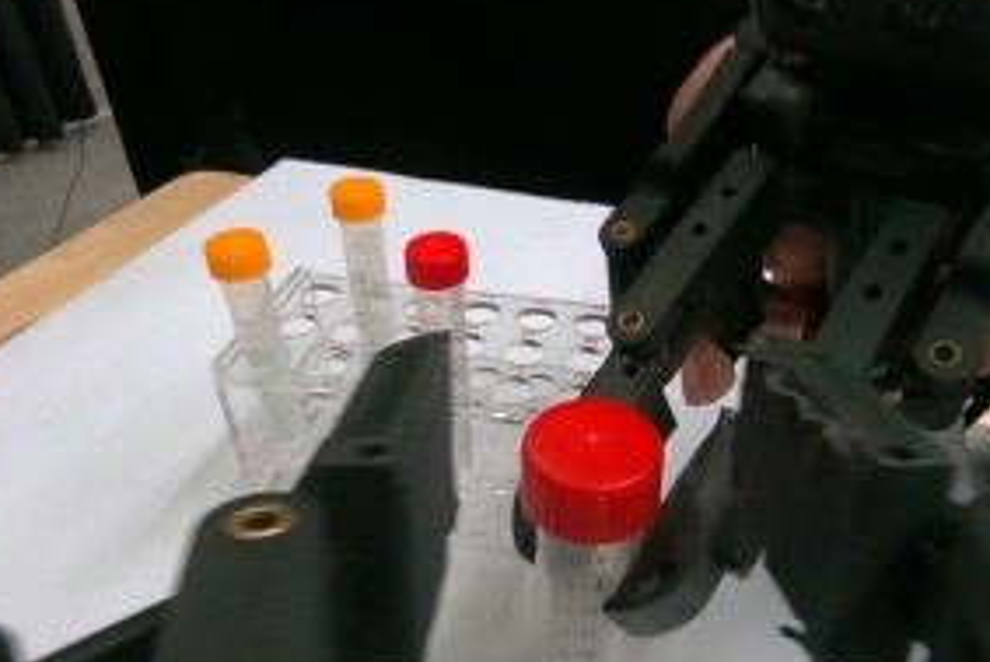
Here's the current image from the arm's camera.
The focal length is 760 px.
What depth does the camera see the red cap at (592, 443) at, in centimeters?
11.3 centimeters

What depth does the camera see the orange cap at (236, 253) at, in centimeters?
26.0 centimeters

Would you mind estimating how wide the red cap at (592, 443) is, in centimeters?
2.0 centimeters

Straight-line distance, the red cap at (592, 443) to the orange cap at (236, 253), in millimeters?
191 millimeters

